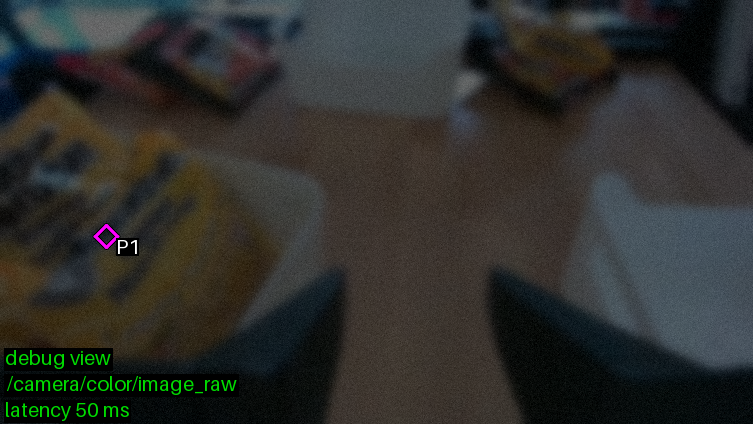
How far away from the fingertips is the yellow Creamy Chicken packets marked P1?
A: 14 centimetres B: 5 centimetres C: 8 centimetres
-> A
